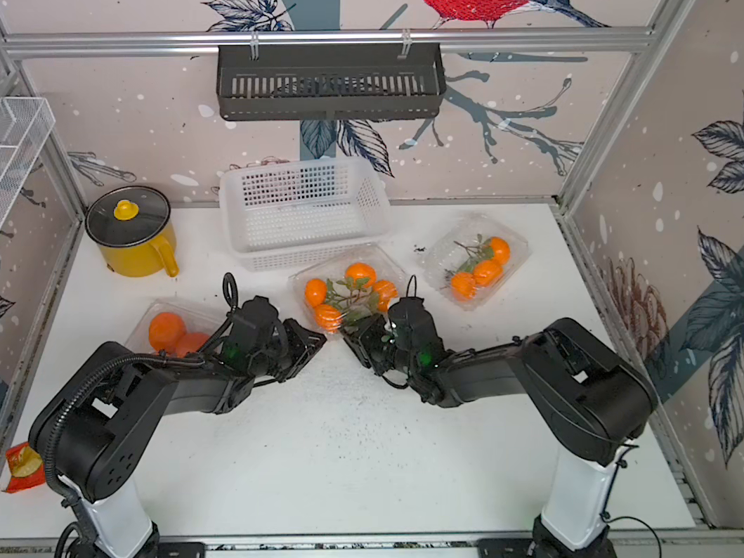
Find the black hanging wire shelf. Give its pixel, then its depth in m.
(253, 85), 0.956 m
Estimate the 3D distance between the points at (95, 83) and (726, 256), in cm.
113.3
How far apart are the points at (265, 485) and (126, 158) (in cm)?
76.3
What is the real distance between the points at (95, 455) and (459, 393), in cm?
47.2
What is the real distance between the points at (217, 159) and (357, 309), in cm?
47.9
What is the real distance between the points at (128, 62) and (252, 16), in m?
0.26
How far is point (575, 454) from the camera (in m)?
0.53
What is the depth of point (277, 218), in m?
1.20
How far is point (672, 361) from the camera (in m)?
0.92
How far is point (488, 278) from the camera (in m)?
1.00
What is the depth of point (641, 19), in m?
0.93
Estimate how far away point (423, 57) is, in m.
0.95
